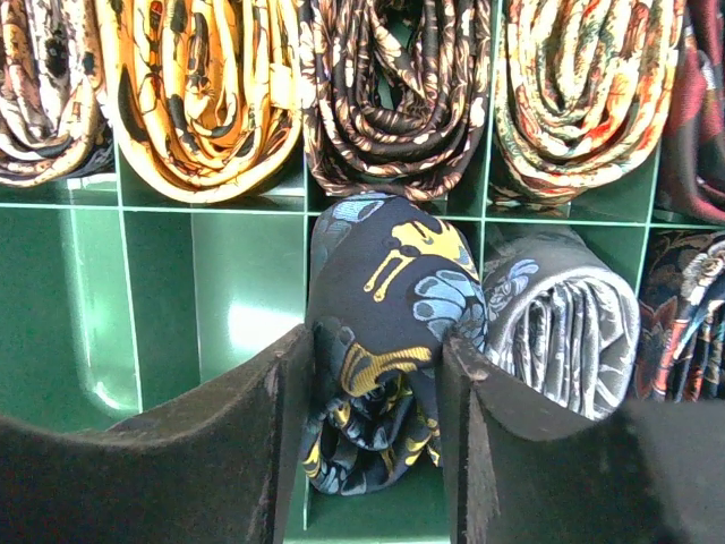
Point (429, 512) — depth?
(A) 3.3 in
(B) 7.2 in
(B)
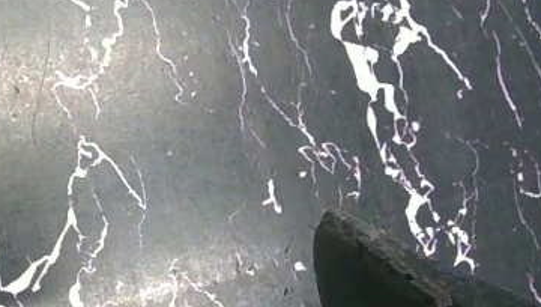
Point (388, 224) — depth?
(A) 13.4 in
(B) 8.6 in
(A)
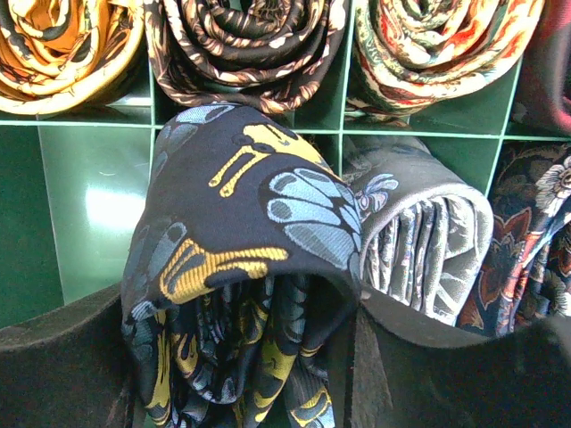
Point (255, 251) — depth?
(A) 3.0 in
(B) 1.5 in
(A)
